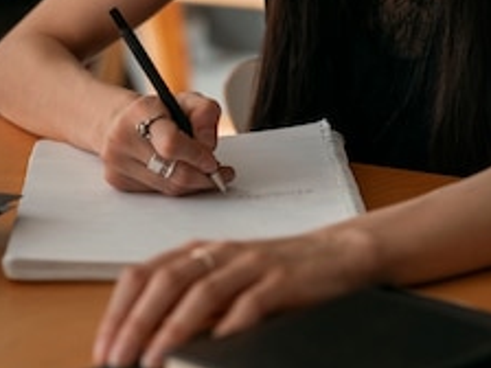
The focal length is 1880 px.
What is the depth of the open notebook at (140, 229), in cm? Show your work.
Endpoints: (13, 227), (363, 204)
Real span ≈ 26.2 cm
Span in the image = sqrt((363 - 13)^2 + (227 - 204)^2) = 351 px
Depth = focal length * real span / span in the image = 1880 * 26.2 / 351 = 140.3 cm
